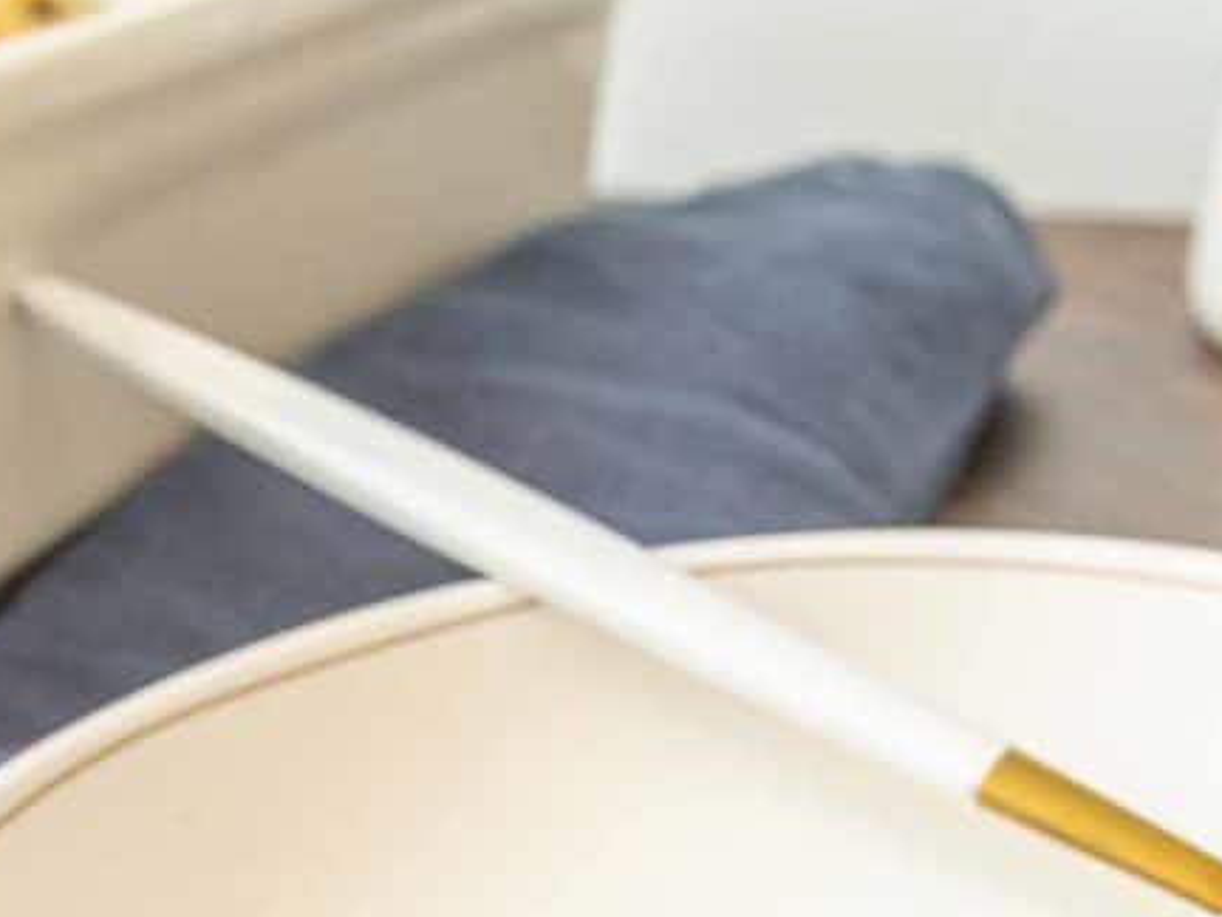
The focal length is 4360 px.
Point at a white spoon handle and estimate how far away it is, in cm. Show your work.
Position in the image: (513, 536)
Opposite edges: (26, 284), (982, 771)
Size in the image = √((982 - 26)² + (771 - 284)²) = 1073 px
Physical size ≈ 10.1 cm
Depth = focal length · physical size / size in the image = 4360 · 10.1 / 1073 = 41.0 cm
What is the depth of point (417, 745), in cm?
41.4
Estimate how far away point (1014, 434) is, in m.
0.539
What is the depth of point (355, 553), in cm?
46.2
